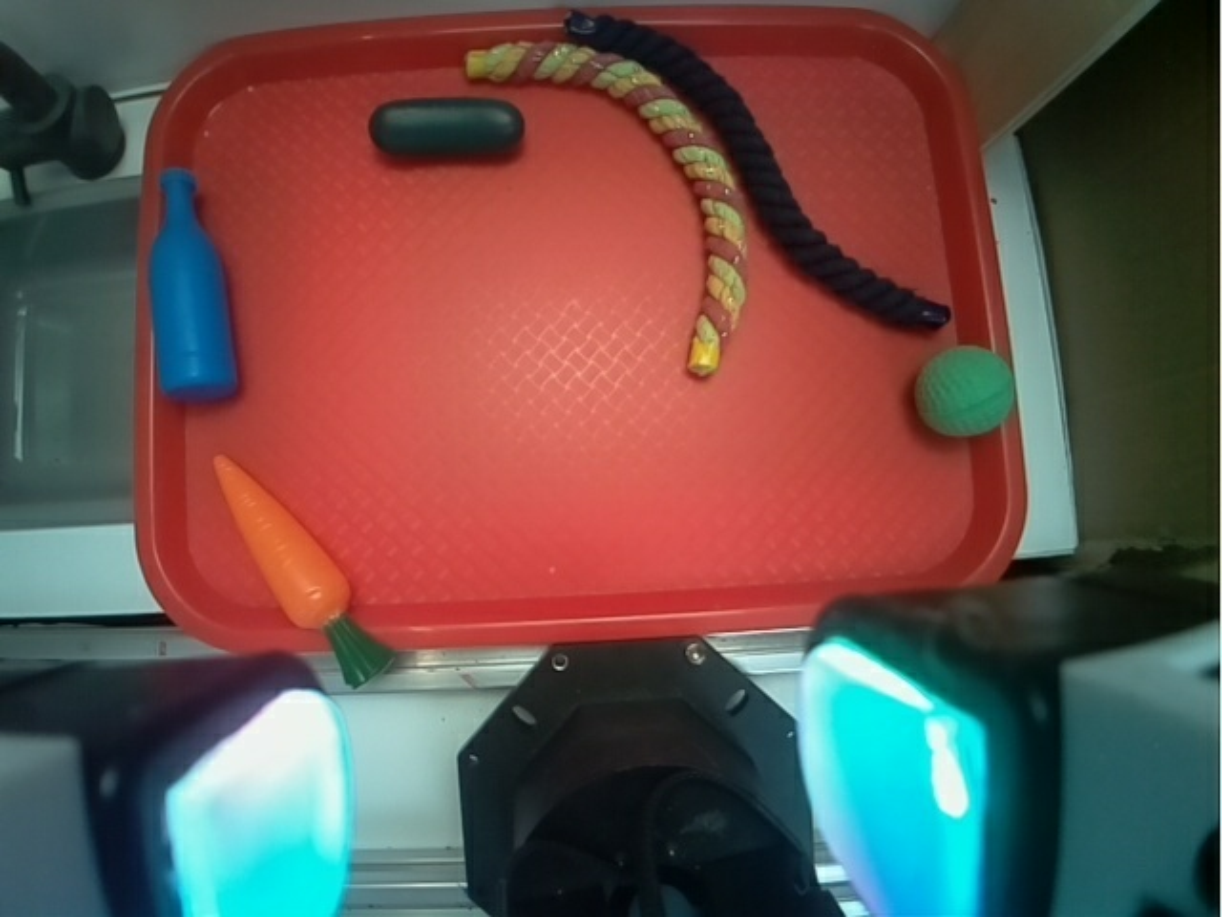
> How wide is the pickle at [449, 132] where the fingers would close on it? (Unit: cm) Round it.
3 cm
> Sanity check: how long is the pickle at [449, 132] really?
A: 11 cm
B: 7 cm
B: 7 cm
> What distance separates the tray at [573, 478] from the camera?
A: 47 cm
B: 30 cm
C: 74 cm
B: 30 cm
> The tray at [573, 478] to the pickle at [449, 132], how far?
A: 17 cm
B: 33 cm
A: 17 cm
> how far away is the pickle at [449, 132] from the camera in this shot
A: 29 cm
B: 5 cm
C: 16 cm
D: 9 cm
A: 29 cm
